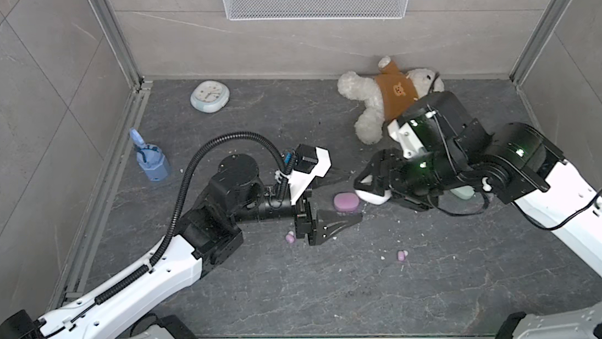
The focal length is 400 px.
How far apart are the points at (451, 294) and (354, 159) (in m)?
0.377
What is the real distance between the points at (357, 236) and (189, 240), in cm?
47.5
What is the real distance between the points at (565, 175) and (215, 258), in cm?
44.6
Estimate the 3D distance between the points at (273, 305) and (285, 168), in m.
0.412
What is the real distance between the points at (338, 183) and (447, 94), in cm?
26.1
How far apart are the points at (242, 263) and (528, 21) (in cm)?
98.2
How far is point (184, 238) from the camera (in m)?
0.547
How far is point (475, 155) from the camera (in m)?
0.453
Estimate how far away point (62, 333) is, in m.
0.420
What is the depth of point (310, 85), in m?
1.215
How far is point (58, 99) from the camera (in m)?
0.903
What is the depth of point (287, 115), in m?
1.143
